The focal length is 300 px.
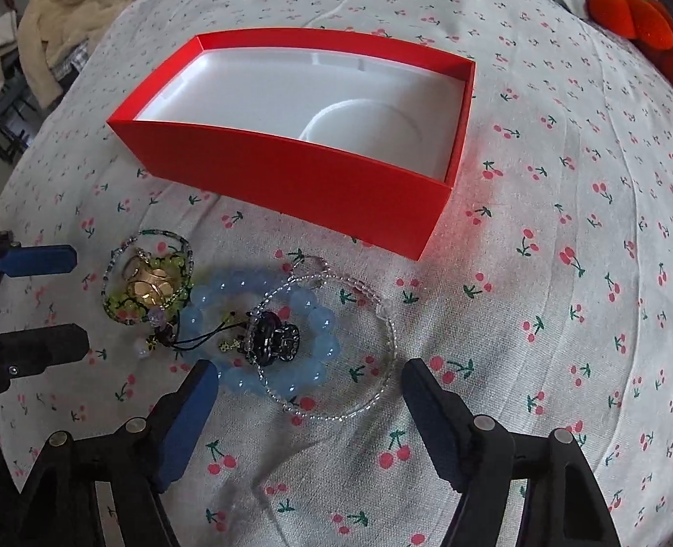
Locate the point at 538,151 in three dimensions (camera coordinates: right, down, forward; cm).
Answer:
(13.2, -7.9, 14.9)

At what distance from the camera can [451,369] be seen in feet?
0.37

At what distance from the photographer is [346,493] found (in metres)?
0.10

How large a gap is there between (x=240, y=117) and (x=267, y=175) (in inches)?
1.70

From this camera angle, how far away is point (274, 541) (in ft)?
0.28

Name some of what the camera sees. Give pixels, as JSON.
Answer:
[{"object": "clear glittering strand", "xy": [370, 395]}]

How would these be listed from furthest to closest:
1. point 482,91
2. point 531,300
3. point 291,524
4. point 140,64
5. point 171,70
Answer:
point 140,64
point 482,91
point 171,70
point 531,300
point 291,524

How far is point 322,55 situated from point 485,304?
6.20 inches

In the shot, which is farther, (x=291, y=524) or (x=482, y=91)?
(x=482, y=91)

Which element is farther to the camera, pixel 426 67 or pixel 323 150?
pixel 426 67

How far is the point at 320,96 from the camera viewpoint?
0.13 metres

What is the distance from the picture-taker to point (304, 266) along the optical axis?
13.8cm

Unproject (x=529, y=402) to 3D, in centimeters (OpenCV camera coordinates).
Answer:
(8.6, 5.5, 10.2)

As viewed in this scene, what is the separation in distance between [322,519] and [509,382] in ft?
0.32

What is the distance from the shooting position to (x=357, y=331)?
0.13 m

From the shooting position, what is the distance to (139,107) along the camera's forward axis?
13.2cm

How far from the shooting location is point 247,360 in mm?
123

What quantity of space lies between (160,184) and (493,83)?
0.800ft
